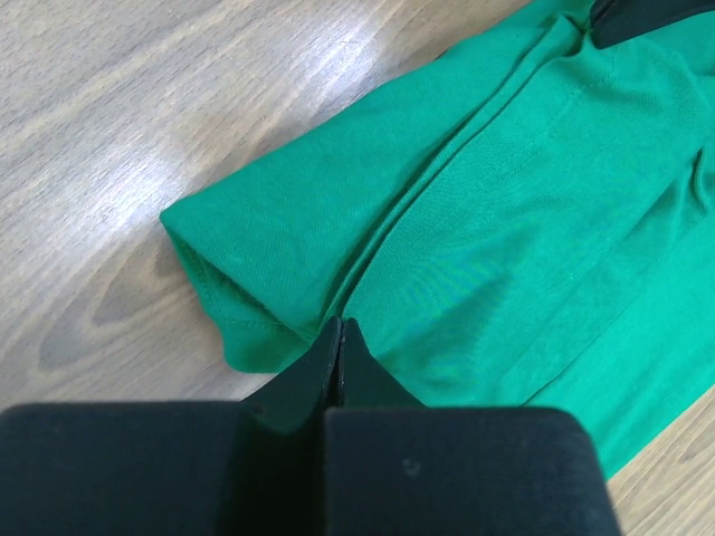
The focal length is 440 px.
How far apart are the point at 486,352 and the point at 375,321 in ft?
0.155

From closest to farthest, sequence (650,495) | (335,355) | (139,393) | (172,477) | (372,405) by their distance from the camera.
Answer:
1. (172,477)
2. (372,405)
3. (335,355)
4. (139,393)
5. (650,495)

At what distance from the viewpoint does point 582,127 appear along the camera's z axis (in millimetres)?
166

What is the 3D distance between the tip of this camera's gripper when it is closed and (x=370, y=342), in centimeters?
2.0

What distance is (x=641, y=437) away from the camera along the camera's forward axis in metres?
0.238

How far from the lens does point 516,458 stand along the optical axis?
31mm

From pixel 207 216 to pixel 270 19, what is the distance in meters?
0.072

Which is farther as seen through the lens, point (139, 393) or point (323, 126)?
point (139, 393)

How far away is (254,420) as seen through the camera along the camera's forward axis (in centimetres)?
3.9

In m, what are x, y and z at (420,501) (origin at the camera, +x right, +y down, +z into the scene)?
(0.004, 0.016, 0.030)

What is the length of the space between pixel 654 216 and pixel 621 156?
0.143 ft

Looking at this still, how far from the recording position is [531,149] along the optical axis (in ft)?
0.532

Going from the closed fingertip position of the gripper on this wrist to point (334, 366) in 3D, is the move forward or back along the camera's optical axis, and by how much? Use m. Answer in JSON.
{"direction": "back", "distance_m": 0.050}

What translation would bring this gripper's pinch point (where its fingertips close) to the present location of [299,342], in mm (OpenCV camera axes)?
(-16, 8, 9)

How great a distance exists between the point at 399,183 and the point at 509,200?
4.6 cm

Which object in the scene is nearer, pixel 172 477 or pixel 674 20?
pixel 172 477

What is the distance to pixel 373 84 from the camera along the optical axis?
161 millimetres

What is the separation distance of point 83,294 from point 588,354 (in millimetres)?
219

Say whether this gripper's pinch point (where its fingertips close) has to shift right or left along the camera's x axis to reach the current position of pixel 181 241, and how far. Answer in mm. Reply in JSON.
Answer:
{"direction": "left", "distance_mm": 51}

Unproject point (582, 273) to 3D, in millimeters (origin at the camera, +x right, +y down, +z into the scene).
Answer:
(92, -1, 180)

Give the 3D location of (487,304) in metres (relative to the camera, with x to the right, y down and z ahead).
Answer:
(0.049, 0.012, 0.170)

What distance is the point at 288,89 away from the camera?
15.3cm

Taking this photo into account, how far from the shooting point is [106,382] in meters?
0.157

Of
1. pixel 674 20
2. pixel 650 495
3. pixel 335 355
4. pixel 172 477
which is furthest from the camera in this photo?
pixel 650 495

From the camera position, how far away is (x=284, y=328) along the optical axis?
0.156m

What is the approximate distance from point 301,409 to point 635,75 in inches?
7.02
